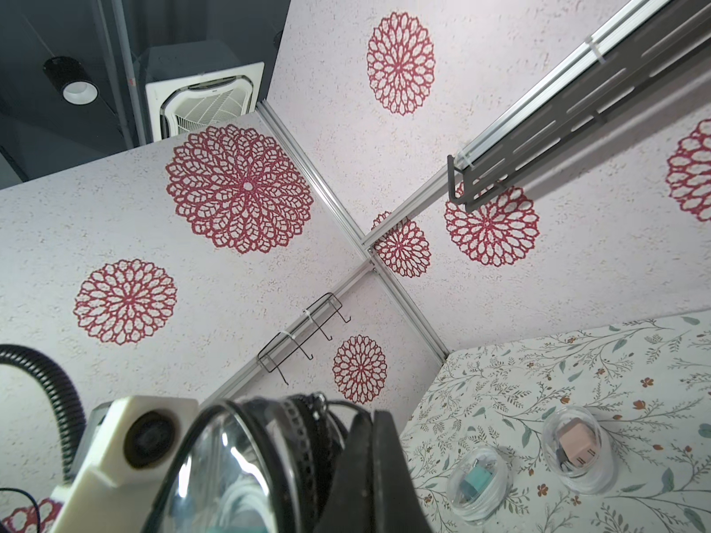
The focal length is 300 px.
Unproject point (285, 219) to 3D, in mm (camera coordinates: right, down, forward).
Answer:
(-202, -129, 880)

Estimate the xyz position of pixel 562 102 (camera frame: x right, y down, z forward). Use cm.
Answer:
(31.3, -23.0, 42.7)

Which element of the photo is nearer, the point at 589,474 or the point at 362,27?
the point at 589,474

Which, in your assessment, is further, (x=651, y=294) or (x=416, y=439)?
(x=416, y=439)

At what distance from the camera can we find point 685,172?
0.408 meters

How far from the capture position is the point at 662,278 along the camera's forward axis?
487mm

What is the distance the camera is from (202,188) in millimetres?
799

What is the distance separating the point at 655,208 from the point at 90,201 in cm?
108.7

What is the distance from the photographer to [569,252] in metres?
0.569

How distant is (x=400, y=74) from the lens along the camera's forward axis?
613 millimetres

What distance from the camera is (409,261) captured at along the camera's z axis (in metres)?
0.879

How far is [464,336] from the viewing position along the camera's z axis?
0.880 m

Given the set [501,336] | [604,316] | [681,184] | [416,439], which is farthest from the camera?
[501,336]

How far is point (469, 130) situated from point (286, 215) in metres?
0.541

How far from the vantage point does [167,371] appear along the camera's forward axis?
65.5cm

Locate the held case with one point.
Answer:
(226, 471)

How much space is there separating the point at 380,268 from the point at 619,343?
0.607 metres

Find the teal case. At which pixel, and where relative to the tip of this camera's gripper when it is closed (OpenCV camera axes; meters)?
(478,484), offset (0.183, 0.262, 0.353)

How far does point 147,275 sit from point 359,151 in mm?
570
